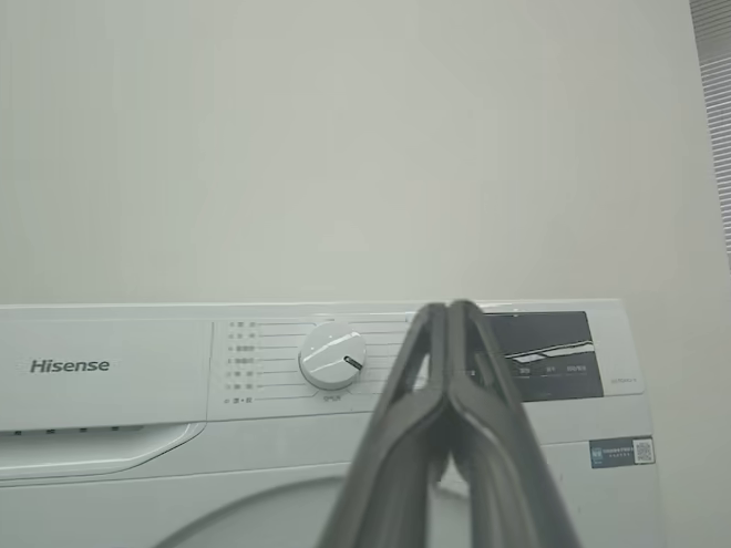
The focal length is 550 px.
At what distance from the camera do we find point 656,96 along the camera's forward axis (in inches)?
48.60

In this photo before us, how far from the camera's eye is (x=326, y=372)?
467 mm

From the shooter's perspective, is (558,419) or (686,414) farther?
(686,414)

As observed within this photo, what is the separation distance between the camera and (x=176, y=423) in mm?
458

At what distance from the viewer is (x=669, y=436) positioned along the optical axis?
41.62 inches

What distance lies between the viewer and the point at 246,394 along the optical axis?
469mm

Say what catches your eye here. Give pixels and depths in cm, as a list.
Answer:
- washing machine (99, 372): 46.7 cm

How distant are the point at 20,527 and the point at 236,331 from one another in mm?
201

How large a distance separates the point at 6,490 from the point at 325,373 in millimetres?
239

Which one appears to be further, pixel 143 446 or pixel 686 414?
pixel 686 414

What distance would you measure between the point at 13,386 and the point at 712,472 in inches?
49.07

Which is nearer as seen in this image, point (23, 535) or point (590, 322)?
point (23, 535)

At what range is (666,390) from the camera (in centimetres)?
108.6

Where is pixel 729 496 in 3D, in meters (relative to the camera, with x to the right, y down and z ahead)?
(0.801, 0.501, 1.063)

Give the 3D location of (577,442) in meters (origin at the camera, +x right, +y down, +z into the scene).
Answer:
(0.192, 0.156, 0.469)

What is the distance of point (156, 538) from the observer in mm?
432

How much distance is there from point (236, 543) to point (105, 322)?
8.09 inches

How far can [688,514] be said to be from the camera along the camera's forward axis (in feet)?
3.425
